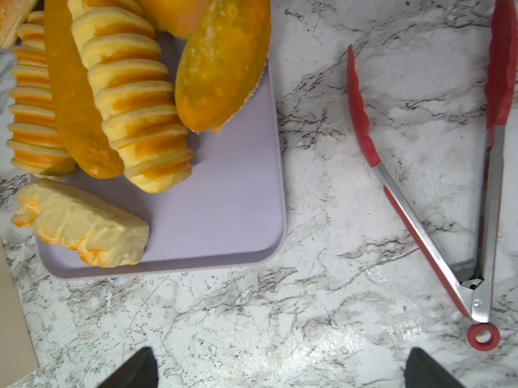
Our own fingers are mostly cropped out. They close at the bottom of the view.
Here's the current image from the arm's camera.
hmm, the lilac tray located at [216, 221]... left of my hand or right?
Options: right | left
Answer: left
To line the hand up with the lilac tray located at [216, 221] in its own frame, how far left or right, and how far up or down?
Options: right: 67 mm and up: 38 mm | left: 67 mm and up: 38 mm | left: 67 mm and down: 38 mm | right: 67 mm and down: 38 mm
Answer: left: 67 mm and down: 38 mm
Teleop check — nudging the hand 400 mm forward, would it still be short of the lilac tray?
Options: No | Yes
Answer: No
